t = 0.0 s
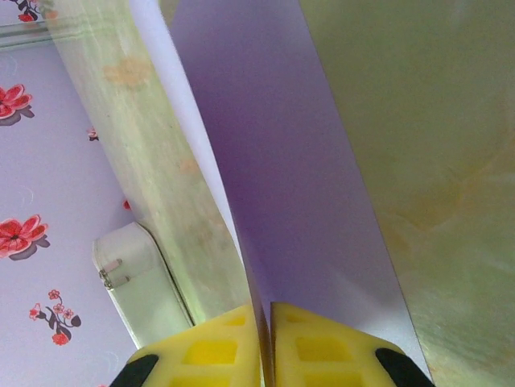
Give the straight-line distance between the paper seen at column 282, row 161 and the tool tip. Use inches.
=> 2.0 in
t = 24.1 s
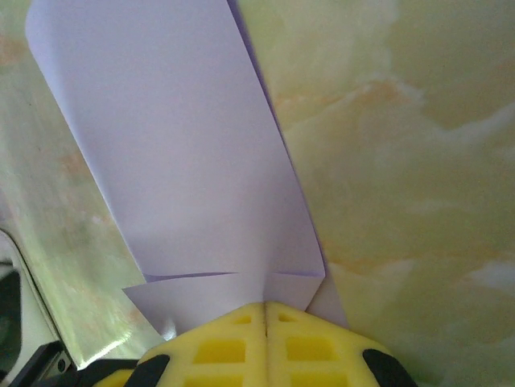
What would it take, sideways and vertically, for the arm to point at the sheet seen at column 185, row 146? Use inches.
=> left by 0.9 in, up by 1.8 in
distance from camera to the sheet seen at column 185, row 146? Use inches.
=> 3.7 in
